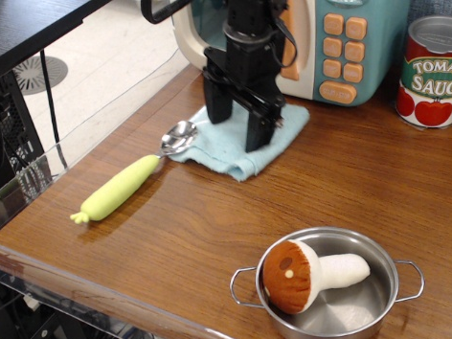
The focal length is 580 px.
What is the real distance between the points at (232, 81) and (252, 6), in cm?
7.6
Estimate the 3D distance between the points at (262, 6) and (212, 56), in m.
0.091
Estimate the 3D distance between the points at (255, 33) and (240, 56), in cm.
2.7
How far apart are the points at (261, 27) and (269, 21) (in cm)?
0.8
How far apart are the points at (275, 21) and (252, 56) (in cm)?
3.5
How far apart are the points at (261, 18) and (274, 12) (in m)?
0.011
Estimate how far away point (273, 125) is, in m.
0.521
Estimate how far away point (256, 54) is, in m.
0.493
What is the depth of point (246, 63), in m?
0.494
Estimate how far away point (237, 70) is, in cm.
50.7
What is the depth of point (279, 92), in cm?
51.1
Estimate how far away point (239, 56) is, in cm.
49.5
